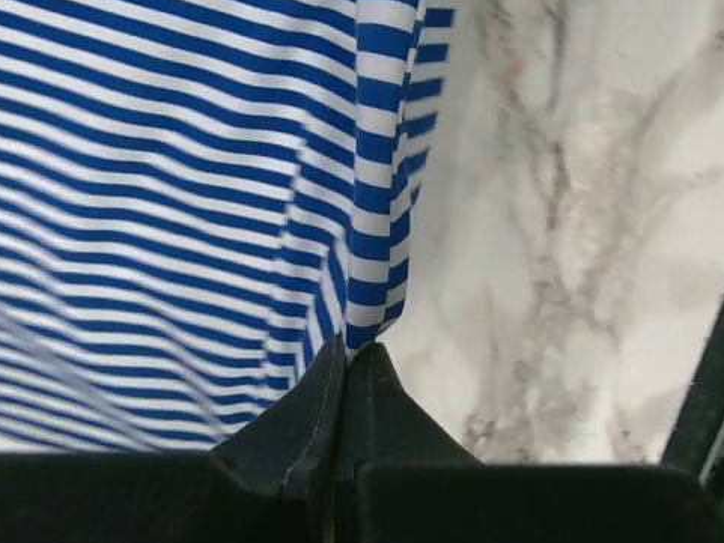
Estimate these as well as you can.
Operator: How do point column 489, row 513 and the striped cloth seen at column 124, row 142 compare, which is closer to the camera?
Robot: point column 489, row 513
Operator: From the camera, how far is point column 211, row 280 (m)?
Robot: 0.232
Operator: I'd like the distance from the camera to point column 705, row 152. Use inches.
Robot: 7.5
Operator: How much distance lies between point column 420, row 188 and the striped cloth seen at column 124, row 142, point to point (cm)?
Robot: 10.8
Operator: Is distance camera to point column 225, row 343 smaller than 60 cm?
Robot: yep
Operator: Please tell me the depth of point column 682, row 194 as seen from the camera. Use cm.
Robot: 19.5
